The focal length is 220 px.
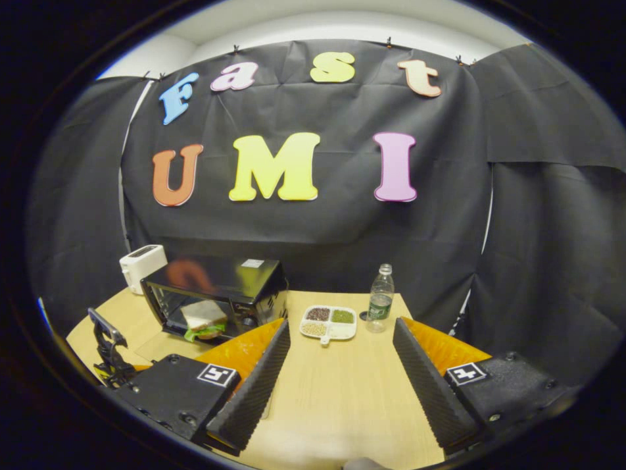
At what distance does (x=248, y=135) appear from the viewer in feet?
2.377

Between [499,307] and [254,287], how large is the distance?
915 mm

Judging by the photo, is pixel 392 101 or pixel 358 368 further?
pixel 392 101

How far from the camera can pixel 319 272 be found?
80.8 cm

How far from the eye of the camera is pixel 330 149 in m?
0.715

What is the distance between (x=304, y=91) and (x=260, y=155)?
0.357 metres

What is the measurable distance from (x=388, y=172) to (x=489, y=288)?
710mm

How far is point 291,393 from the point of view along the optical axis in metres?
0.329

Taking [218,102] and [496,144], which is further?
[218,102]

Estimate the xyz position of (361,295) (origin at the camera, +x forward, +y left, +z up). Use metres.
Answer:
(0.765, -0.183, -0.267)

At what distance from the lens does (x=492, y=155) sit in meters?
0.570

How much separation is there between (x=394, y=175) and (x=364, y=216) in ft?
0.673

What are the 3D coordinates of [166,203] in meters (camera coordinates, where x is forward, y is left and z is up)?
(0.782, 0.682, 0.168)

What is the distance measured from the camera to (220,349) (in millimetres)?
96

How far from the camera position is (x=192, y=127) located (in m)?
0.713

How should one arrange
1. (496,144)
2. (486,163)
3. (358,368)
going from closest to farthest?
(358,368) < (496,144) < (486,163)

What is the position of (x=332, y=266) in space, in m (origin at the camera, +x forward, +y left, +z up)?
(0.799, -0.074, -0.136)

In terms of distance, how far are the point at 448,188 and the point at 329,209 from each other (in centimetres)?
49.1

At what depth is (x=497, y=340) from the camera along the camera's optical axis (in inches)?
19.86

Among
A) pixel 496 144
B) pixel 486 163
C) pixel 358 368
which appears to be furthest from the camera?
pixel 486 163

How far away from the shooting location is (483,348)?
1.877 feet

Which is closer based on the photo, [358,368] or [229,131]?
[358,368]

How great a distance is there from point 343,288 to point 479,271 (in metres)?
0.636
